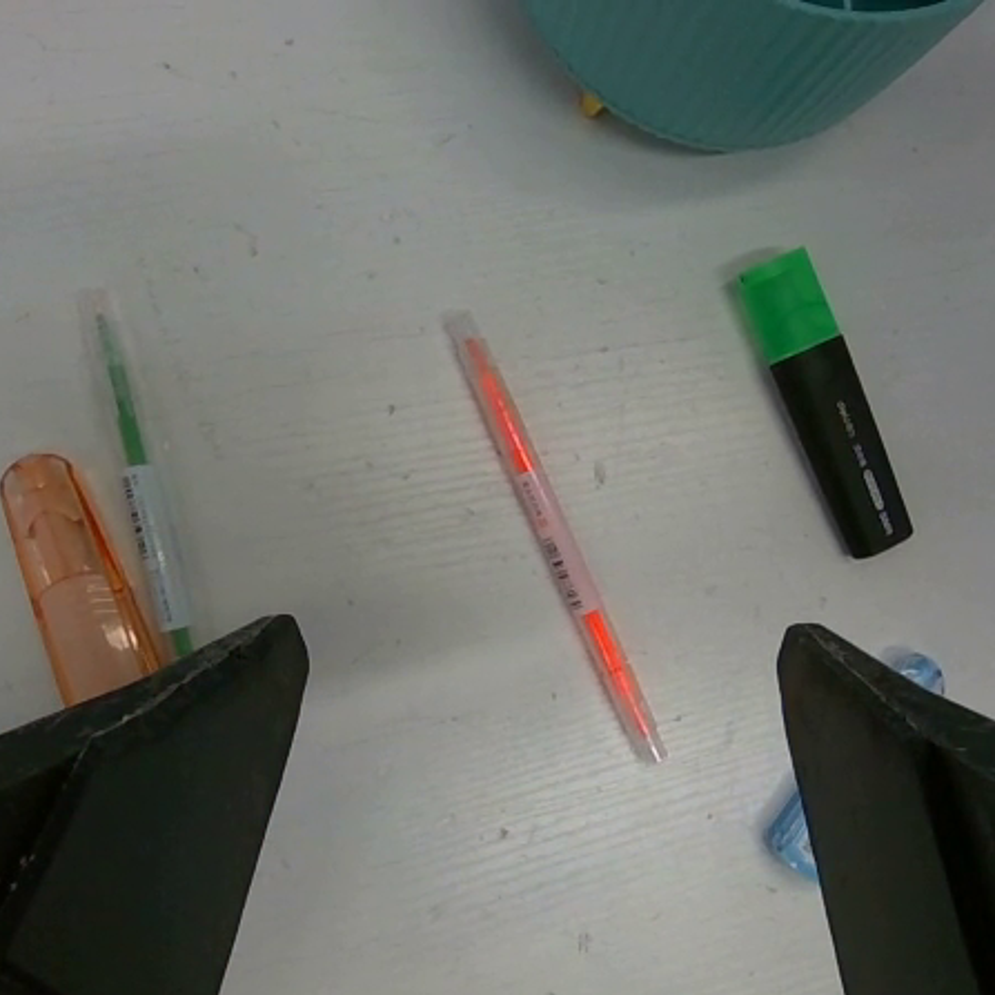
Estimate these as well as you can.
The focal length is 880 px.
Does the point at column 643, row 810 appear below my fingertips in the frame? yes
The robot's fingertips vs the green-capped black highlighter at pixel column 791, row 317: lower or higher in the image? lower
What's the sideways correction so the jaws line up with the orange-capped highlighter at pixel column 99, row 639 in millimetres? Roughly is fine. 126 mm to the left
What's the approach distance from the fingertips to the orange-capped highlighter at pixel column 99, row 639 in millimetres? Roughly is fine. 50 mm
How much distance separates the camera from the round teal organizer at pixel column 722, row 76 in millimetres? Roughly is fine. 233 mm
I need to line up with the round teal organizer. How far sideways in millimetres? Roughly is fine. 45 mm to the right
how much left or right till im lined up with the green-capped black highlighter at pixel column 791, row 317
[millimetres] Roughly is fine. 77 mm to the right
